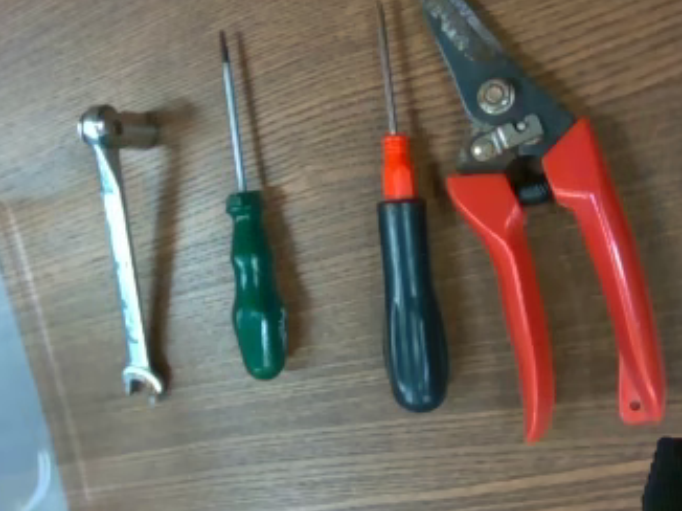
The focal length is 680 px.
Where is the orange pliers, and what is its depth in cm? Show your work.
Location: (528, 164)
Edges: (461, 214), (605, 168)
Span in pixels = √((605 − 461)² + (214 − 168)²) = 151 px
True span ≈ 4.7 cm
Depth = focal length × true span ÷ span in pixels = 680 × 4.7 ÷ 151 = 21.2 cm
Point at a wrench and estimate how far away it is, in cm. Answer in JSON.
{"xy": [109, 128], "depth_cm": 26.4}
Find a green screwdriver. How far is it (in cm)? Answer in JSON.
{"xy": [260, 310], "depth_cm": 25.8}
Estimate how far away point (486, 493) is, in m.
0.248
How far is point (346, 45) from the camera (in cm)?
25.8
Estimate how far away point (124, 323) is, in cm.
29.4
